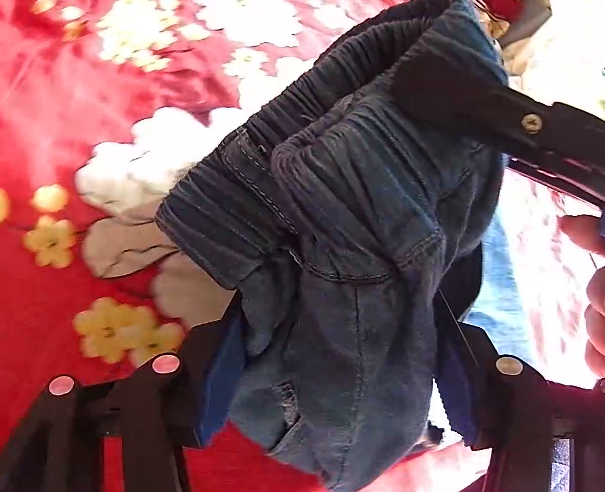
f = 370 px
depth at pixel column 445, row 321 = 10 cm
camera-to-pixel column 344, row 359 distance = 10 cm
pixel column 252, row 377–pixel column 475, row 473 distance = 21 cm
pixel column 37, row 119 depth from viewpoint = 16 cm
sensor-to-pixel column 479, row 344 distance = 9 cm
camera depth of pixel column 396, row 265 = 9 cm
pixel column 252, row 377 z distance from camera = 12 cm
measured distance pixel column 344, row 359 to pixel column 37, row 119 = 19 cm
